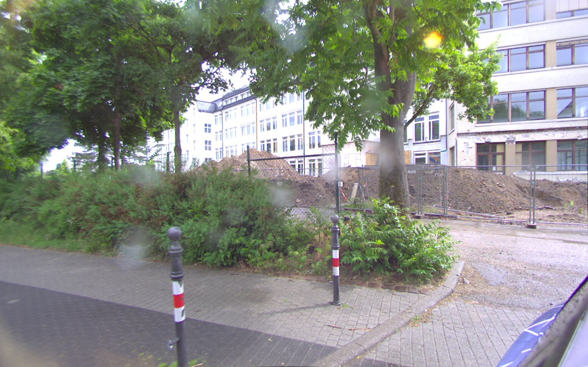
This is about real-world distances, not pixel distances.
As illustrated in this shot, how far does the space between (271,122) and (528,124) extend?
3898 cm

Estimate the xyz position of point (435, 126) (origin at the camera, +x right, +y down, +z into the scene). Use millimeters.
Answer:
(19724, -7015, 41269)

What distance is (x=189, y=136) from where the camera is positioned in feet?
242

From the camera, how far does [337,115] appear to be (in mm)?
4523

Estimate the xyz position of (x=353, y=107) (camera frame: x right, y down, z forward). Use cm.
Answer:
(93, -102, 444)

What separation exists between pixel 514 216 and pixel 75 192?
14495mm

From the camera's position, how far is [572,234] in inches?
331

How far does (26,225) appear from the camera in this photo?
25.9 ft

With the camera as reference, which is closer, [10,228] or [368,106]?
[368,106]

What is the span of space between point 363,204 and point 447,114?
108ft

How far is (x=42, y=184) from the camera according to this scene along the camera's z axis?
345 inches

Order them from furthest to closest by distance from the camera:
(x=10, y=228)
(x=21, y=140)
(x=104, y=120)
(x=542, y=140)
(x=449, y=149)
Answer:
(x=449, y=149) → (x=542, y=140) → (x=104, y=120) → (x=21, y=140) → (x=10, y=228)

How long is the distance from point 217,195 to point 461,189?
14.4 m

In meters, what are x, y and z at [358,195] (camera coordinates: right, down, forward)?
(1.18, 0.25, 5.24)

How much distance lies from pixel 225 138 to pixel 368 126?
6739 cm

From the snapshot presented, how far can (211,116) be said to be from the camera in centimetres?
7251

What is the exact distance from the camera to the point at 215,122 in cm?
7200

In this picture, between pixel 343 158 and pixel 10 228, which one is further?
pixel 343 158

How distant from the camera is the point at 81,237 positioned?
21.9 ft

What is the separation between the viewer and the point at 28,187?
31.3 ft

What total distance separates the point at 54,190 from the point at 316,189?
11.9 metres

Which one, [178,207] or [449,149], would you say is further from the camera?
[449,149]

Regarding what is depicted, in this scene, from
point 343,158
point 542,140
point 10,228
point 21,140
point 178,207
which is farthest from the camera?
point 343,158
